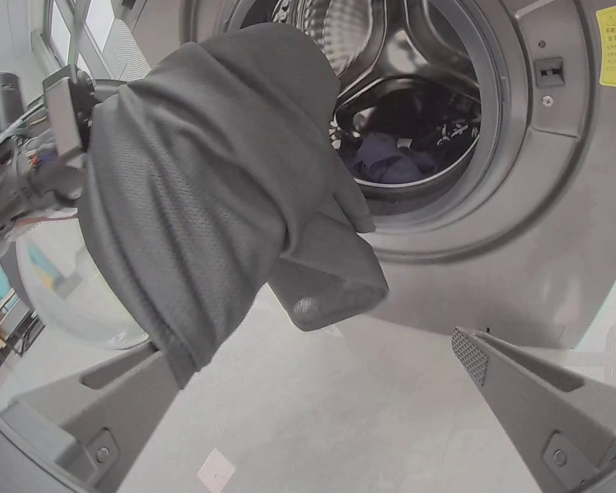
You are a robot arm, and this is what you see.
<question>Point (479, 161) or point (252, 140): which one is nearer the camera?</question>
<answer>point (252, 140)</answer>
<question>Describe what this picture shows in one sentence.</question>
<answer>A dark grey piece of cloth hangs from a robot arm in front of an open front-loading washing machine with dark laundry inside, with a gripper's open jaws in the foreground.</answer>
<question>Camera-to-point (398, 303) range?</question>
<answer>18.8 inches</answer>
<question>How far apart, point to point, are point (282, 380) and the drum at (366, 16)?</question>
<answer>30.4 inches</answer>
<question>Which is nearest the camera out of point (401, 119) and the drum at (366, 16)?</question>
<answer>the drum at (366, 16)</answer>
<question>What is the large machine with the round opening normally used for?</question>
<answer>It is used for washing clothes.</answer>
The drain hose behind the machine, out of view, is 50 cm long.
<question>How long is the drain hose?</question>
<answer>50 cm</answer>
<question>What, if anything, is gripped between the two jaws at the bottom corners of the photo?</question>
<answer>Nothing is gripped between them; the jaws are open, though cloth hangs in front of the left one.</answer>
